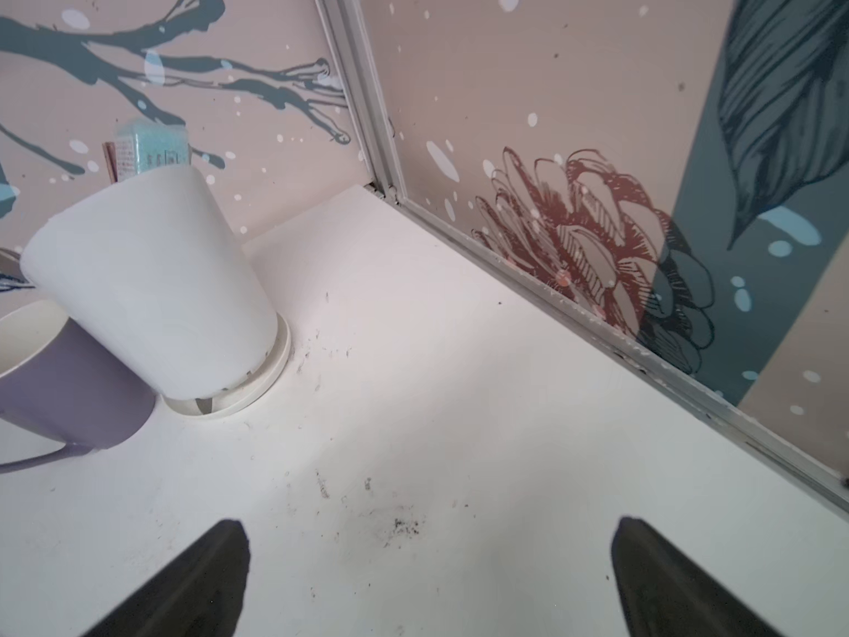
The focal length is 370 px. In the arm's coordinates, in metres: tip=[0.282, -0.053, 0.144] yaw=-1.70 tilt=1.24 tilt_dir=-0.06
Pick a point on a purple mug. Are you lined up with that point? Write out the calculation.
Purple mug: at (35, 374)
Going straight down, the gripper lands at: (474, 634)
Error right in the picture ≈ -0.281 m
Error up in the picture ≈ 0.124 m
Picture right, in the arm's axes = (cos(yaw), sin(yaw)) = (cos(-1.70), sin(-1.70)) = (-0.129, -0.992)
Picture up, in the arm's axes = (-sin(yaw), cos(yaw)) = (0.992, -0.129)
Move = error right × picture right + error up × picture up = -0.281 × (-0.129, -0.992) + 0.124 × (0.992, -0.129) = (0.159, 0.263) m
Target = tip + move = (0.282, -0.053) + (0.159, 0.263) = (0.441, 0.210) m
Length of the move = √(0.159² + 0.263²) = 0.307 m
Lined up (within 0.02 m)? 0.307 ≥ 0.02, so no
